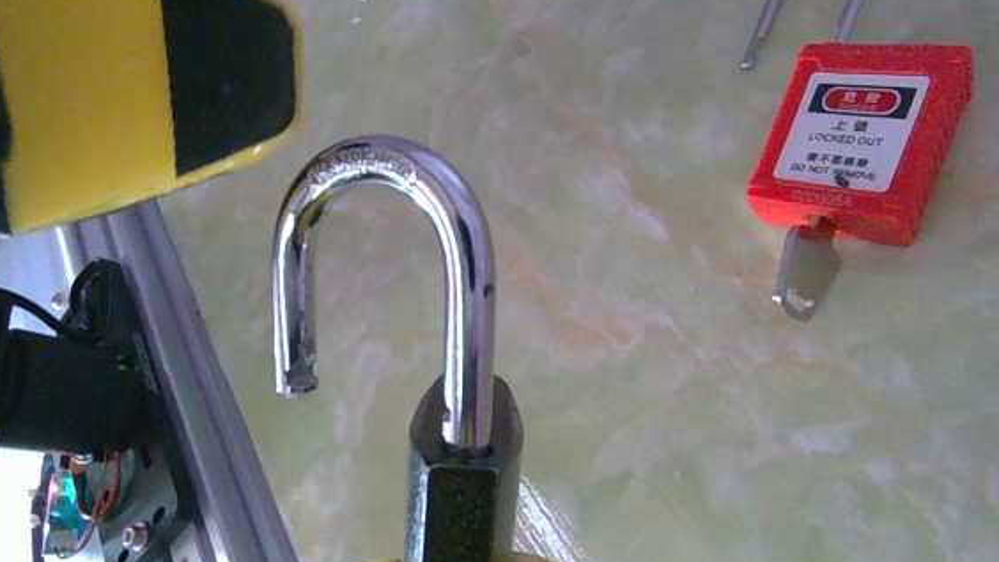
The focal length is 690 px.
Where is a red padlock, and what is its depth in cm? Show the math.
Location: (863, 133)
Edge pixels: (786, 88), (946, 151)
Size in pixels = √((946 - 786)² + (151 - 88)²) = 172 px
Real size ≈ 4.1 cm
Depth = focal length × real size / size in pixels = 690 × 4.1 / 172 = 16.4 cm
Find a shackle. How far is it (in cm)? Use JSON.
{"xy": [383, 160], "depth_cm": 7.6}
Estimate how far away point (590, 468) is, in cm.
21.6
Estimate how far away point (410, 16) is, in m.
0.321
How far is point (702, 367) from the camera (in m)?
0.202
